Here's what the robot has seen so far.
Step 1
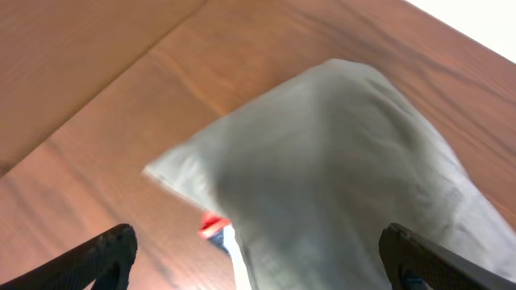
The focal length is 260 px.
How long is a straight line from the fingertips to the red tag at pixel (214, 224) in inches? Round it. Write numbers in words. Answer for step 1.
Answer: Nine inches
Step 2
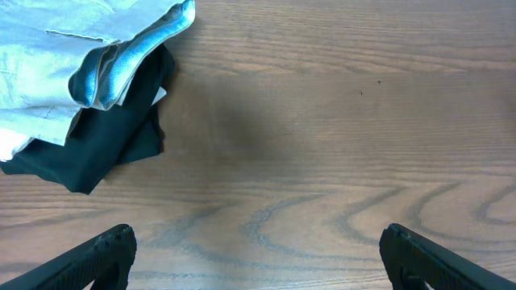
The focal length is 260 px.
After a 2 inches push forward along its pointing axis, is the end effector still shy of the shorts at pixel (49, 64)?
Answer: Yes
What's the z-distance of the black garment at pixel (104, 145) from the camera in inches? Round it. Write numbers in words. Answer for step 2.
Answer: Ten inches
